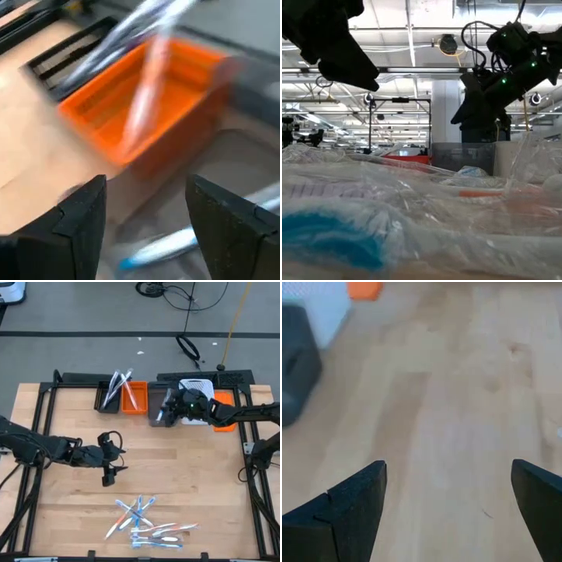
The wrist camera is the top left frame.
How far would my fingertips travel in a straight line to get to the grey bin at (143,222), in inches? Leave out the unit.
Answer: 5.1
